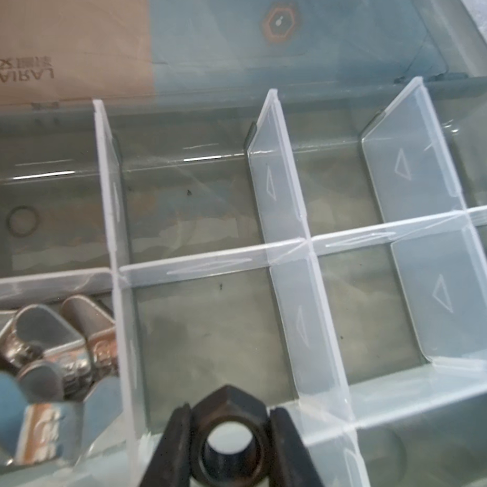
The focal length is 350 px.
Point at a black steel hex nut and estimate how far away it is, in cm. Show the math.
Location: (227, 473)
Edges: (191, 439), (269, 439)
Size in the image = 269 - 191 = 78 px
True size: about 1.7 cm
Depth = focal length * true size / size in the image = 350 * 1.7 / 78 = 7.6 cm
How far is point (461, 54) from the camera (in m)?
0.218
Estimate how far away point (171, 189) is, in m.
0.190
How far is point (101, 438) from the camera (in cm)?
13.4
